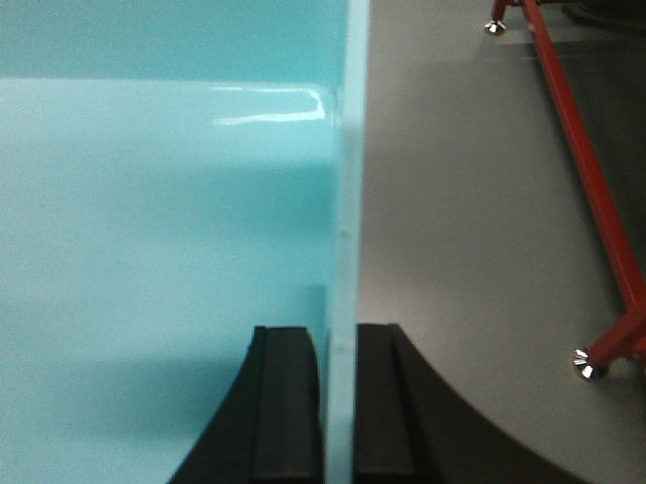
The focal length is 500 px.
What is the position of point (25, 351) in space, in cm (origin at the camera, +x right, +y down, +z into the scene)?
(-11.8, 5.0, 20.0)

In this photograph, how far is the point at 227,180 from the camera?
0.705 ft

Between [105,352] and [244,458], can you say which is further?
[105,352]

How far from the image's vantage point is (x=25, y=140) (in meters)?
0.219

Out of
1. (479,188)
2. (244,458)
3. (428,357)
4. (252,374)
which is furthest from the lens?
(479,188)

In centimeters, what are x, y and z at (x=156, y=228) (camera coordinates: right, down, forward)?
(-6.9, 0.1, 20.9)

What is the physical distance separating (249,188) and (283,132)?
0.106ft

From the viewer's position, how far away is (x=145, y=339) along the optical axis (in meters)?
0.199

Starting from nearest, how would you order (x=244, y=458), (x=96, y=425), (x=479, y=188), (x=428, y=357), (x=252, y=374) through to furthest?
1. (x=244, y=458)
2. (x=252, y=374)
3. (x=96, y=425)
4. (x=428, y=357)
5. (x=479, y=188)

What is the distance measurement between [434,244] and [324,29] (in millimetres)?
1243

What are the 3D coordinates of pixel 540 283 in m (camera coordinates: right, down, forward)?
(0.577, 0.155, 1.342)

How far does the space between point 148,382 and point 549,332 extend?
1268 mm

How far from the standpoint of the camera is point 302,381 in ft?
0.313

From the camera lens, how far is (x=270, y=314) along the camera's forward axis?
0.666 ft

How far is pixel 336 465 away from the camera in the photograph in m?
0.085

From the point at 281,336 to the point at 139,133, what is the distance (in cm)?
14.6

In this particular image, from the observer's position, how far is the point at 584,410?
3.887 feet

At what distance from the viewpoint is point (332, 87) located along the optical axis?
0.780ft

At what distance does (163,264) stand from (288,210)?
0.186 ft

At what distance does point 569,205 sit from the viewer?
4.820 ft

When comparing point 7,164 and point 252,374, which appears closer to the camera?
point 252,374

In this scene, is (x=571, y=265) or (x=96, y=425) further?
(x=571, y=265)

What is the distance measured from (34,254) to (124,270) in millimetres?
41
